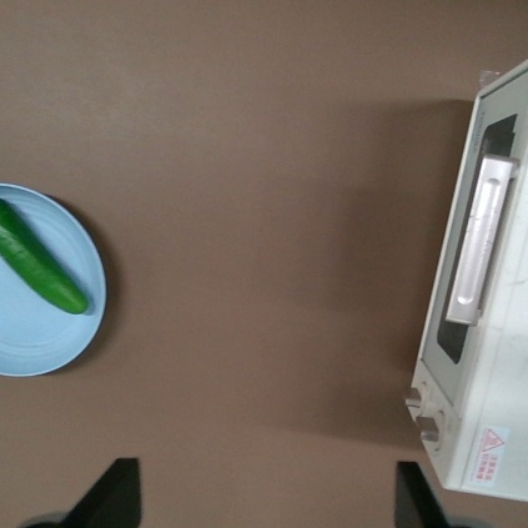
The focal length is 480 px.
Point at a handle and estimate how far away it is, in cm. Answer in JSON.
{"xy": [496, 171], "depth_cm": 36.4}
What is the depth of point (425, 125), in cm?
53.8
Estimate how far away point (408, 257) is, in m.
0.57
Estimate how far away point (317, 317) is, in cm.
58.5
